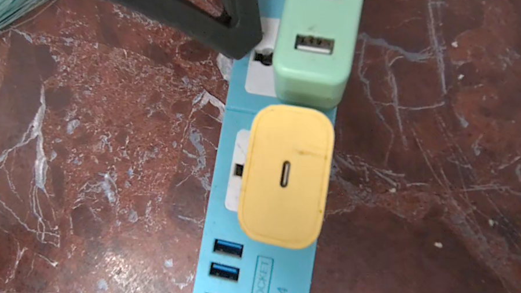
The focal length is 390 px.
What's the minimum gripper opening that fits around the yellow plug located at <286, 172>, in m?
About 0.028 m.
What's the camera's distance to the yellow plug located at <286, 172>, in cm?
About 12.7 cm.
